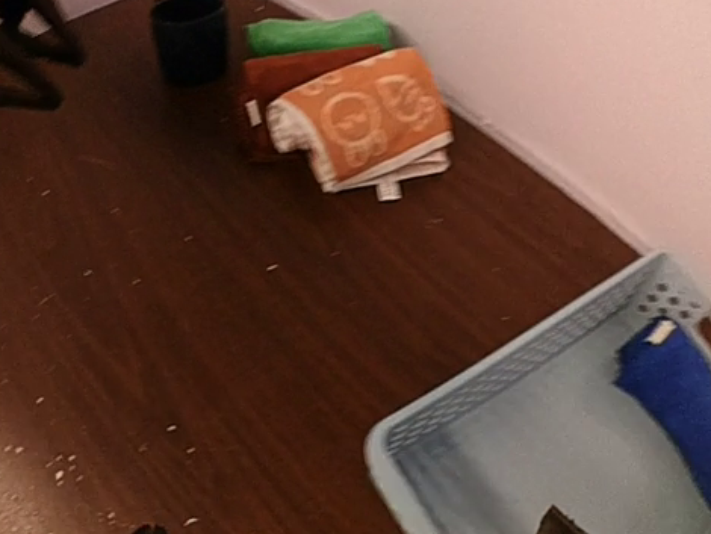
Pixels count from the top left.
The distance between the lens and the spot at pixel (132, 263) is 15.8 inches.
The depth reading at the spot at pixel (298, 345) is 14.7 inches.
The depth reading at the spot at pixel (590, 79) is 17.5 inches.
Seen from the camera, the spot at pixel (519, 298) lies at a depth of 16.3 inches.
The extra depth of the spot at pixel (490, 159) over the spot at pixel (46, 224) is 3.7 inches.
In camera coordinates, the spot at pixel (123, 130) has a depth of 19.6 inches.
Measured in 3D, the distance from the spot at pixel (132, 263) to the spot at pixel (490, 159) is 14.2 inches.
